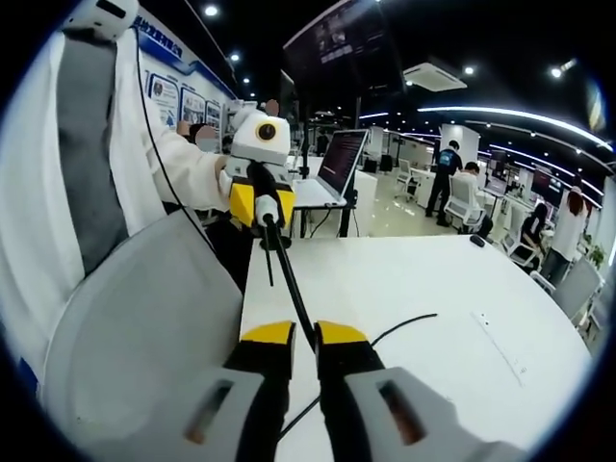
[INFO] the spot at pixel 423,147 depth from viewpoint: 190.6 in
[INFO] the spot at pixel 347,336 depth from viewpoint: 3.4 in
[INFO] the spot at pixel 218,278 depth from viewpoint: 14.9 in
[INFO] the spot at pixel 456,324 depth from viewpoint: 14.0 in
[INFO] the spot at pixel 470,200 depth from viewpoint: 76.2 in
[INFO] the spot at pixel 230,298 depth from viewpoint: 15.4 in
